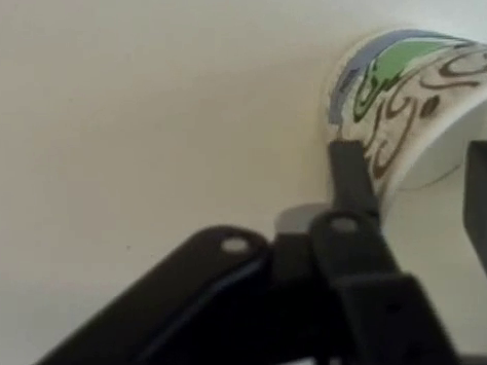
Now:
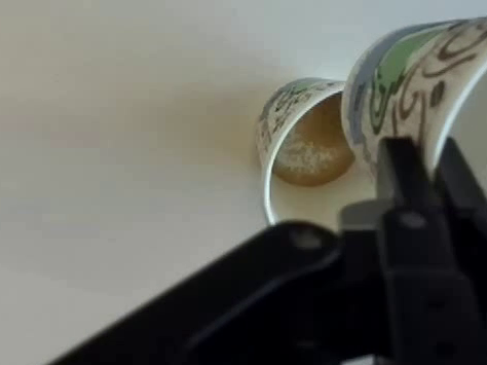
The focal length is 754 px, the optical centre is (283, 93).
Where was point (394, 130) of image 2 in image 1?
moved
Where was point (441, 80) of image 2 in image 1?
moved
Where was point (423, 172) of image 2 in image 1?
on the gripper
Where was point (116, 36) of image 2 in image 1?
hidden
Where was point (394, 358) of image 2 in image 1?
on the gripper
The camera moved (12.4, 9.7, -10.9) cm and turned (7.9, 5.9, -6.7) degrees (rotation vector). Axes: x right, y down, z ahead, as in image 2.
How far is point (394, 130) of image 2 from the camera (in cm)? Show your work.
In image 1: it moved, so can't triangulate
Depth ≈ 18.2 cm
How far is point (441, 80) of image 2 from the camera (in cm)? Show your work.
In image 1: it moved, so can't triangulate
Depth ≈ 16.9 cm
